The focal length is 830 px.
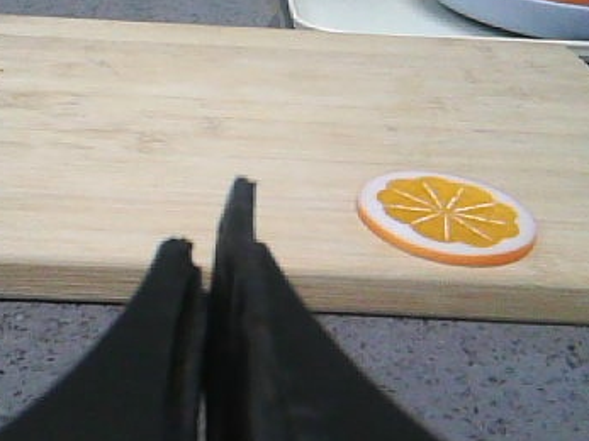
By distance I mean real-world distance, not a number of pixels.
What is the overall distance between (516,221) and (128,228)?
0.13 meters

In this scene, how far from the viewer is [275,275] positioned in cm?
10.9

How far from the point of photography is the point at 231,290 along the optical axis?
111 mm

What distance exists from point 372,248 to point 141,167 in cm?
9.3

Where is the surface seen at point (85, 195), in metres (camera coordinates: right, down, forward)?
(-0.073, -0.008, 0.287)

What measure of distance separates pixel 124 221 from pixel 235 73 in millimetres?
148

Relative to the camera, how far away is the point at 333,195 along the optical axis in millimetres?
304

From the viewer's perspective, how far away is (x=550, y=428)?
23.7 cm

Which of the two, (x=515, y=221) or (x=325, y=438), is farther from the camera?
(x=515, y=221)

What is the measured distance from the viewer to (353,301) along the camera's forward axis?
0.27 metres

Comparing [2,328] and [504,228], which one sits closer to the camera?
[2,328]

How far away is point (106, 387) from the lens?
8.0 cm

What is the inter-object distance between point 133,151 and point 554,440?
17.5 centimetres

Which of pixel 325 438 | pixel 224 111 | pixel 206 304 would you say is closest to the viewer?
pixel 325 438

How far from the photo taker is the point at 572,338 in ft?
0.90

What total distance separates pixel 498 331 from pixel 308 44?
0.23 meters

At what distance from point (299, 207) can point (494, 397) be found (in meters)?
0.09

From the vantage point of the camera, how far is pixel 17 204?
0.907 ft

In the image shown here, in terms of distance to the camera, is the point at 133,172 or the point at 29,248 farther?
the point at 133,172

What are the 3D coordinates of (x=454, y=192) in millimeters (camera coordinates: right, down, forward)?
(57, -10, 307)

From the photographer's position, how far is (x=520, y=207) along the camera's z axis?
301mm

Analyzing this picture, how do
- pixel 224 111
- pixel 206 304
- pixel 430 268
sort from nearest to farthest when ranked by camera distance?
pixel 206 304 → pixel 430 268 → pixel 224 111

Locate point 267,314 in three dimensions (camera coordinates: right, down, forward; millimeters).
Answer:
(-3, 11, 97)
